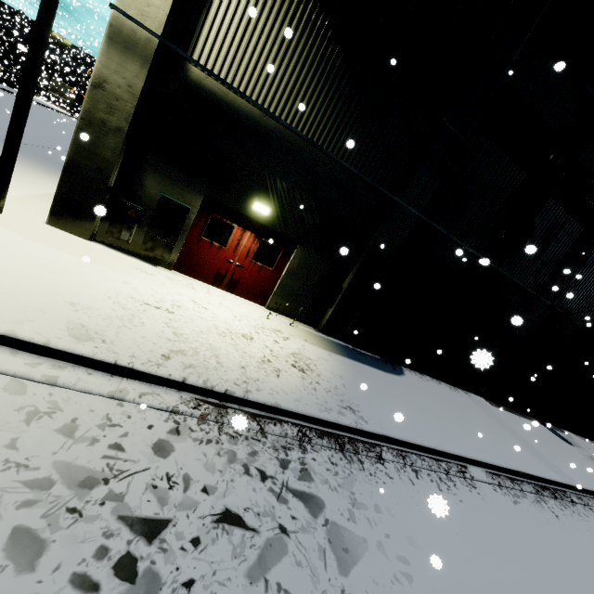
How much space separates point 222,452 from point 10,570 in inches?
85.3

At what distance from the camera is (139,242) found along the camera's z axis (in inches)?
315

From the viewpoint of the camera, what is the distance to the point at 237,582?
2.82m

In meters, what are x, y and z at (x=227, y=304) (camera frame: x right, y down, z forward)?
(-1.93, 0.22, 8.28)

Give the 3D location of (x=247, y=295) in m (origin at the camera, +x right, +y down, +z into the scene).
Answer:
(-1.57, -0.04, 9.40)

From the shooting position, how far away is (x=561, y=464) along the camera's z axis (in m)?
10.4

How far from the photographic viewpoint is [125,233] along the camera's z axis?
7.66 meters

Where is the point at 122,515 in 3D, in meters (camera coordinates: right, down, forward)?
(-1.66, 2.08, 2.83)

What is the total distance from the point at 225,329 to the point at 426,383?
26.5 ft

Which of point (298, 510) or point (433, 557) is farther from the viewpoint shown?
point (298, 510)

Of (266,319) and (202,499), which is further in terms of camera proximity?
(266,319)

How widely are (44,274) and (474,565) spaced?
8482 mm

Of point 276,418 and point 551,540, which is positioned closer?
point 276,418

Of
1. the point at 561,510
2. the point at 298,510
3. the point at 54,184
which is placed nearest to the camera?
the point at 298,510

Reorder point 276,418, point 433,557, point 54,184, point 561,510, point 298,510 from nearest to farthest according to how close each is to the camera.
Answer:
point 433,557, point 298,510, point 276,418, point 561,510, point 54,184

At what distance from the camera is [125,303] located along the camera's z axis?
18.9ft

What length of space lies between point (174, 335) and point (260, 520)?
3.38 m

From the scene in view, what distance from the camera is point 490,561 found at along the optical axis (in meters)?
4.73

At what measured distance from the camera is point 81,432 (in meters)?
3.35

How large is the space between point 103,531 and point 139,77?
26.8 ft

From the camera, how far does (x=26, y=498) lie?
8.54 ft

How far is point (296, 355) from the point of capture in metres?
7.55

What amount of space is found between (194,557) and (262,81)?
29.5 ft
